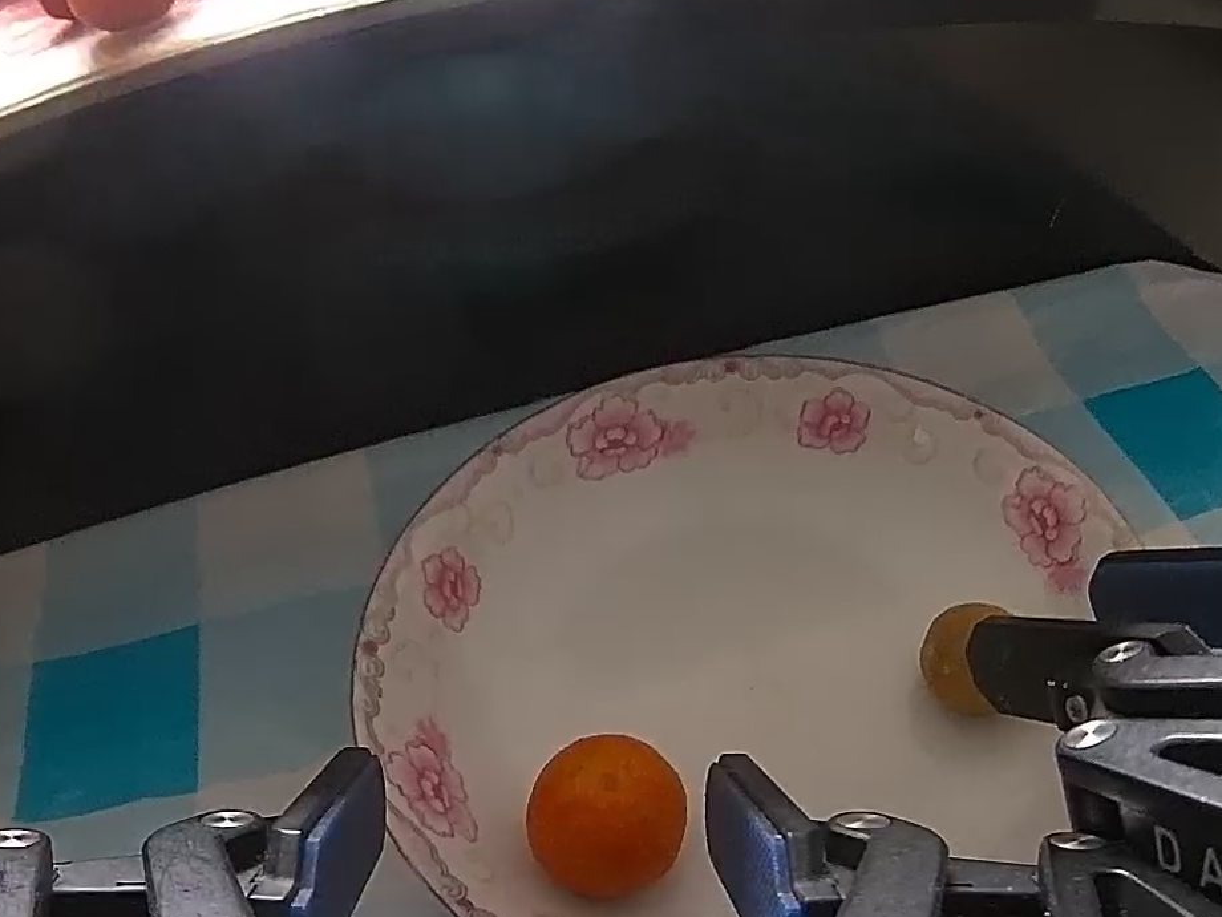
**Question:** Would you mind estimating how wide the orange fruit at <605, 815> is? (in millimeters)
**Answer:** around 32 mm

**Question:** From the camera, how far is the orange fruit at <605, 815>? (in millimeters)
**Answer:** around 183 mm

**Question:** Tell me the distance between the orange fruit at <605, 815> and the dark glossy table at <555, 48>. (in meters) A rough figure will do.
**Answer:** around 0.18 m

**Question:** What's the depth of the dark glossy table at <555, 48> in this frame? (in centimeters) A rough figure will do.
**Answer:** around 22 cm

